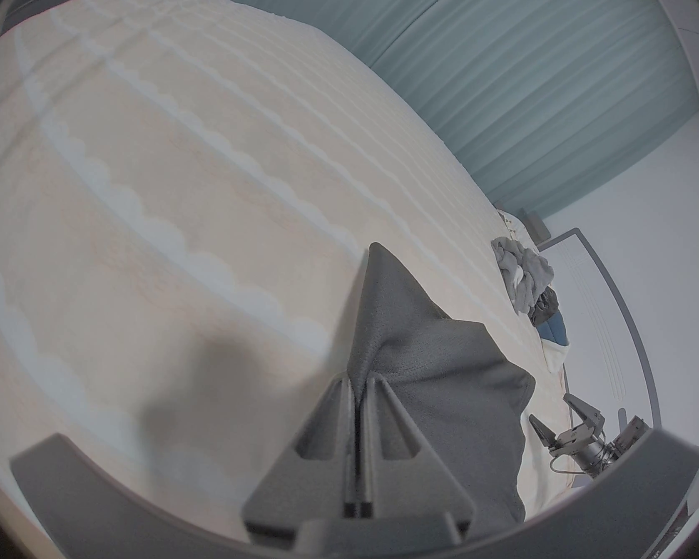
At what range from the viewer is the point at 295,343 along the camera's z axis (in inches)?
4.09

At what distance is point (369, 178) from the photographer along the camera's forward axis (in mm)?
220

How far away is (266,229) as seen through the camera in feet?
0.387

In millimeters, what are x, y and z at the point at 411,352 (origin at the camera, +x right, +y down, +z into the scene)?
(39, 47, 132)

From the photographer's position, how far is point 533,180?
1148mm

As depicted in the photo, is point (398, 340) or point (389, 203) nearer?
point (398, 340)

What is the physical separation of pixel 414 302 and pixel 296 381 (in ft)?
0.313

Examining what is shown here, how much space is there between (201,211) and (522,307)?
59.1 cm

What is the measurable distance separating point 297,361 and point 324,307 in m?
0.034

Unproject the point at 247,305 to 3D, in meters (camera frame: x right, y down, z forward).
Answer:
(-0.048, 0.013, 0.096)

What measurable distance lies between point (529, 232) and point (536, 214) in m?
0.187

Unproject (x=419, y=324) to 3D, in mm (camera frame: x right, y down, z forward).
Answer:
(49, 32, 147)

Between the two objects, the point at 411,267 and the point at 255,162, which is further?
the point at 411,267

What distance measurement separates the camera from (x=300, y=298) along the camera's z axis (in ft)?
0.379

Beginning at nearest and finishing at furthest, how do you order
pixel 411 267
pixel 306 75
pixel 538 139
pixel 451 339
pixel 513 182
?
pixel 451 339 < pixel 411 267 < pixel 306 75 < pixel 538 139 < pixel 513 182

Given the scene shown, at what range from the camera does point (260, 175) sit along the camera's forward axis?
0.129m

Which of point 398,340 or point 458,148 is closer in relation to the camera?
point 398,340

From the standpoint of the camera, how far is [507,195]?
130.6 centimetres

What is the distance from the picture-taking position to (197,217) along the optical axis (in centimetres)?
9.4

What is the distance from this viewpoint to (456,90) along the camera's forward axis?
923 mm

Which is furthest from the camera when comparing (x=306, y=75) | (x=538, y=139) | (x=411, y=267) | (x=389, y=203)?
(x=538, y=139)

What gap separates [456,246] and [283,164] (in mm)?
279
